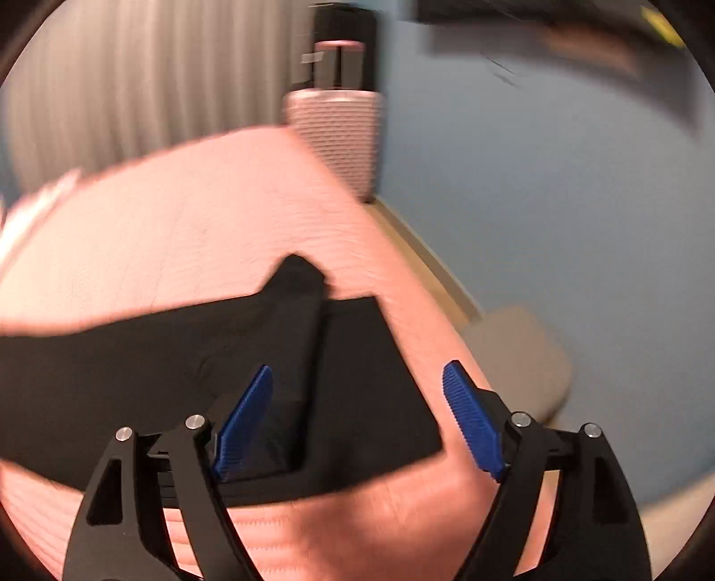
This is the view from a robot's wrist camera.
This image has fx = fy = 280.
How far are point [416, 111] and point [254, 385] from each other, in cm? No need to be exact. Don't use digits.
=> One hundred eleven centimetres.
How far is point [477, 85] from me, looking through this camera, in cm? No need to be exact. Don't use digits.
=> Fifty-six centimetres.
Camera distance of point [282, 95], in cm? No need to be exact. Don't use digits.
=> One hundred eighteen centimetres.
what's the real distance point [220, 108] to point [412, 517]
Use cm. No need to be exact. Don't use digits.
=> One hundred seventy-three centimetres.
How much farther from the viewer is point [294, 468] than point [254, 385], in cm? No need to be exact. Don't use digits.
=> Five centimetres.
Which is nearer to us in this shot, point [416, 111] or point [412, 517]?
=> Point [412, 517].
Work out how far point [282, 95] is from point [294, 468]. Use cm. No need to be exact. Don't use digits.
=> One hundred sixty-two centimetres.
